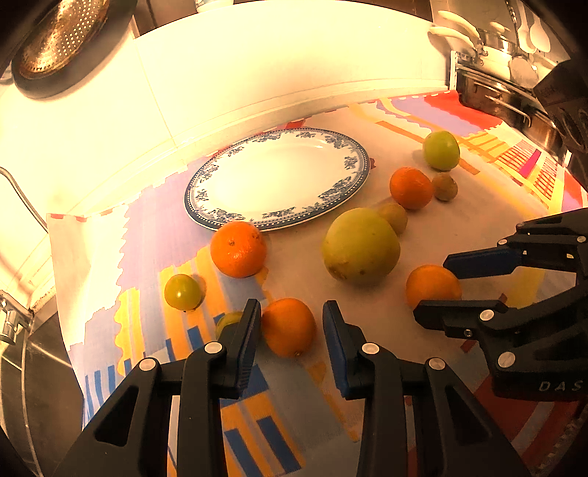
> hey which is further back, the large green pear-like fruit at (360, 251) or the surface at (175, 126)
The surface at (175, 126) is more distant.
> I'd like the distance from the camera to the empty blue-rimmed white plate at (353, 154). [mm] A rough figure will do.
241 millimeters from the camera.
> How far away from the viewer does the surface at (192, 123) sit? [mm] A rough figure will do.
285 millimeters, roughly.
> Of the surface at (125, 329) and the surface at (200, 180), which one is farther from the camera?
The more distant is the surface at (200, 180).
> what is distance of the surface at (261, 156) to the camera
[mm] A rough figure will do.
About 289 millimeters.
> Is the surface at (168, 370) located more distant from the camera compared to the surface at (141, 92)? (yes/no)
No.
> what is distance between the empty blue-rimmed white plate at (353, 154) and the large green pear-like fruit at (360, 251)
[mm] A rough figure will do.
Just about 168 millimeters.
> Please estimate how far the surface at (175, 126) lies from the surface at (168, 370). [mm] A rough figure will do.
~339 millimeters
